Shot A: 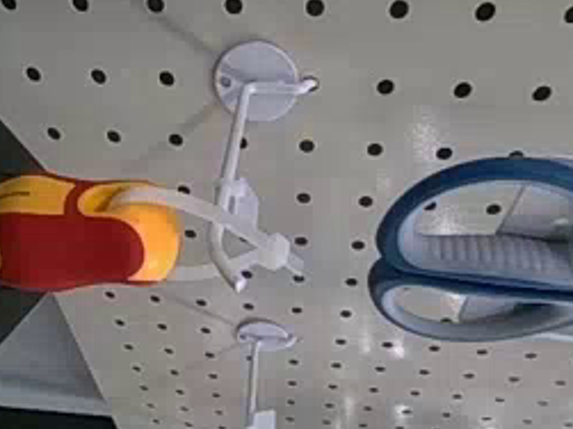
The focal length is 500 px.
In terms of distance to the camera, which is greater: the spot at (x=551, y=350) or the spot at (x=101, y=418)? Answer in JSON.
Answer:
{"estimate": "spot at (x=101, y=418)"}
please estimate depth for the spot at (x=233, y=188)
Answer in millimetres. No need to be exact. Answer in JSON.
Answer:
{"estimate_mm": 148}
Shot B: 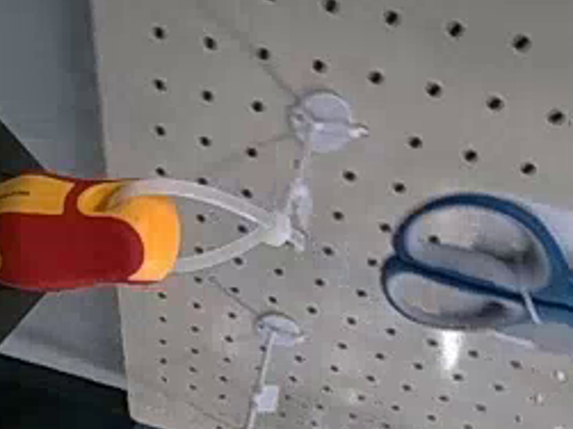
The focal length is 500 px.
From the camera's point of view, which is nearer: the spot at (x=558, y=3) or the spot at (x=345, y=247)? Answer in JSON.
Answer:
{"estimate": "spot at (x=558, y=3)"}
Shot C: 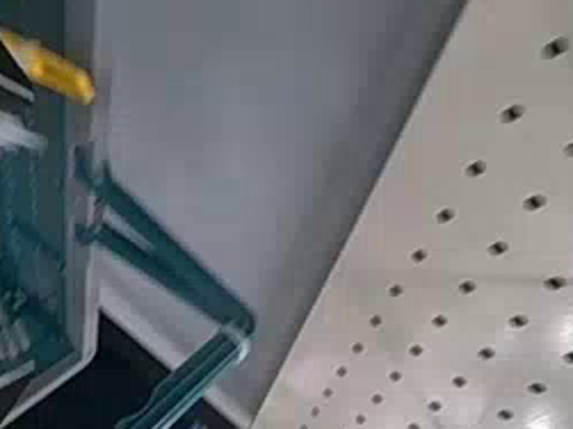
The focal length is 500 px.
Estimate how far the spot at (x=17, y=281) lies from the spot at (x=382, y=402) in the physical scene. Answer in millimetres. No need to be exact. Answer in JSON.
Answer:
{"estimate_mm": 272}
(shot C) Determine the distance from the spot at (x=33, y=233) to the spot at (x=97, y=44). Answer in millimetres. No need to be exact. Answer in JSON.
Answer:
{"estimate_mm": 153}
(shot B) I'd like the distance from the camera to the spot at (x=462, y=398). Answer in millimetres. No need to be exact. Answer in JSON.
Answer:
{"estimate_mm": 378}
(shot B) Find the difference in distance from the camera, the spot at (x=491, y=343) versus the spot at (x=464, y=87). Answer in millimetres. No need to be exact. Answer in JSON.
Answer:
{"estimate_mm": 92}
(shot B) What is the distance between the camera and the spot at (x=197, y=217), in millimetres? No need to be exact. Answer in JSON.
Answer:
{"estimate_mm": 328}
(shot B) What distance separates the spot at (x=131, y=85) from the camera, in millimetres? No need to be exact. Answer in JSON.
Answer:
{"estimate_mm": 282}
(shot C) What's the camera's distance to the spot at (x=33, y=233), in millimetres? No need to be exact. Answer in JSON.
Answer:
{"estimate_mm": 300}
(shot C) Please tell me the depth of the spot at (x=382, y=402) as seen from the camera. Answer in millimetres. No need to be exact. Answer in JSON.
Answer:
{"estimate_mm": 330}
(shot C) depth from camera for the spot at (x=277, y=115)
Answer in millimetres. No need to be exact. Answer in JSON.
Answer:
{"estimate_mm": 328}
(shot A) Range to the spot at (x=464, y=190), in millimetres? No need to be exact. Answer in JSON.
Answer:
{"estimate_mm": 227}
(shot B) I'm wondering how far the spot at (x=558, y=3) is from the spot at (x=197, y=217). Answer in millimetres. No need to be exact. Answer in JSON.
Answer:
{"estimate_mm": 224}
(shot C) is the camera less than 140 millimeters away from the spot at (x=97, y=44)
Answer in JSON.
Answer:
{"estimate": false}
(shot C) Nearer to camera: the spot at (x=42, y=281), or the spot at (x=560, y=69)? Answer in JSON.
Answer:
{"estimate": "spot at (x=560, y=69)"}
